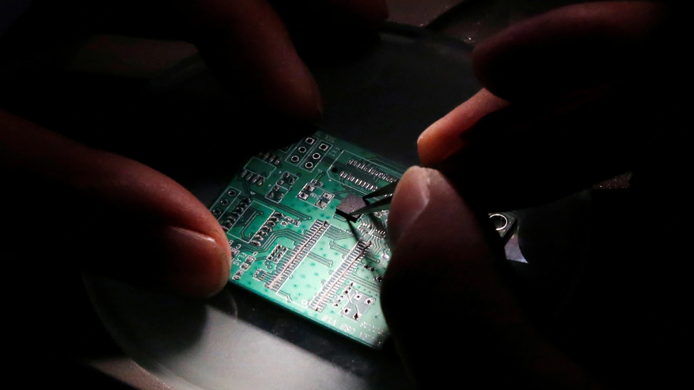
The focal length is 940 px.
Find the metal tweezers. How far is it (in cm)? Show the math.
Position in the image: (378, 203)
Endpoints: (350, 214), (399, 181)
Apparent span = √((399 − 350)² + (214 − 181)²) = 59 px
True span ≈ 1.3 cm
Depth = focal length × true span / apparent span = 940 × 1.3 / 59 = 20.7 cm
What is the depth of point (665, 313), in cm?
17.8
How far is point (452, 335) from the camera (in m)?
0.17
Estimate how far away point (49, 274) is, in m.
0.22
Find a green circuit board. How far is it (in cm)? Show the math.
Position in the image: (312, 233)
Endpoints: (276, 150), (376, 348)
Apparent span = √((376 − 276)² + (348 − 150)²) = 222 px
True span ≈ 4.9 cm
Depth = focal length × true span / apparent span = 940 × 4.9 / 222 = 20.7 cm
